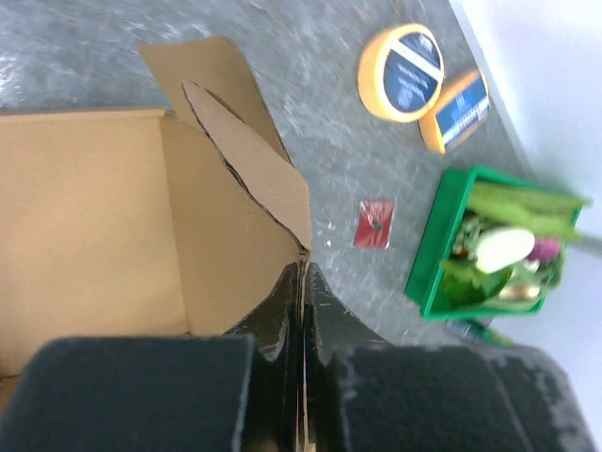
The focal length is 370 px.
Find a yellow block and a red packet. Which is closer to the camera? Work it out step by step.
Yellow block: at (400, 72), depth ~ 43.4 cm
Red packet: at (374, 221), depth ~ 53.8 cm
Comparison: 43.4 < 53.8
Answer: yellow block
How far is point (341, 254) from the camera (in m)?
0.527
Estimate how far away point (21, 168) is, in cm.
30.4
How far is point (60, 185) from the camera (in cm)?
32.0
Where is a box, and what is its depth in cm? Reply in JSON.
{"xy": [153, 220], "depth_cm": 36.7}
